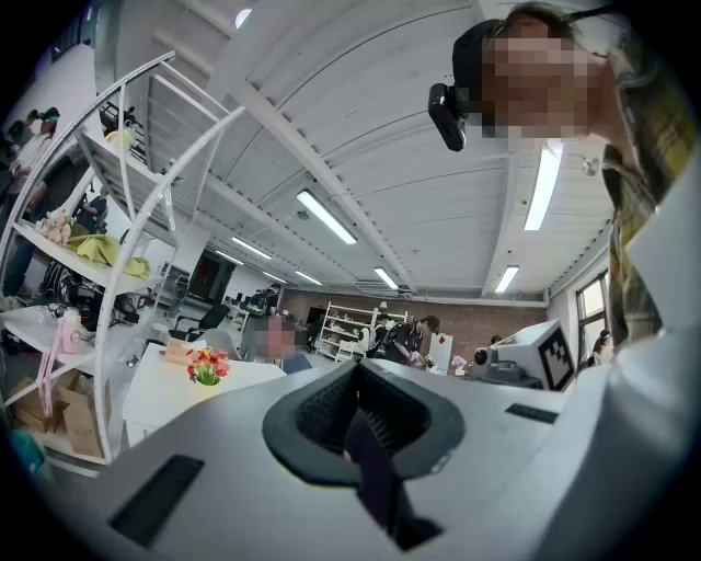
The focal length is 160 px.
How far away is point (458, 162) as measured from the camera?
1.365m

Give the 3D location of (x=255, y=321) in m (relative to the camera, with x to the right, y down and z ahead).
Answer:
(-1.844, 0.800, 2.822)

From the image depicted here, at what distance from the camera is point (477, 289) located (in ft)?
13.332

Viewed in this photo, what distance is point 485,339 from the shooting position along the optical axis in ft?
11.958

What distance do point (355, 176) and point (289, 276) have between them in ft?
14.963

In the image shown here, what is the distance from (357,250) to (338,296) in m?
2.549

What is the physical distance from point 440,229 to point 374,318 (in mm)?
3387

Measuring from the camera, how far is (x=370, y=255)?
151.16 inches

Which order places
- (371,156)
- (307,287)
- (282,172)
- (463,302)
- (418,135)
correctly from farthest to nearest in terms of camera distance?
(307,287), (463,302), (282,172), (371,156), (418,135)

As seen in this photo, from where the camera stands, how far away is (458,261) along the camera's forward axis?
10.107 feet

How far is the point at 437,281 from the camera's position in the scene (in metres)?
4.179

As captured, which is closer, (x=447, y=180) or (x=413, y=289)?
(x=447, y=180)

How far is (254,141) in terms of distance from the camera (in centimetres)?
157.7

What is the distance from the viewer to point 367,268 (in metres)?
4.600

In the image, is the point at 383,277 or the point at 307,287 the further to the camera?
the point at 307,287

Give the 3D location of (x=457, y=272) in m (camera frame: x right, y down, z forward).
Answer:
(2.414, -0.166, 3.480)

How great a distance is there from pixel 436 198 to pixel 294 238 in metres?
3.045
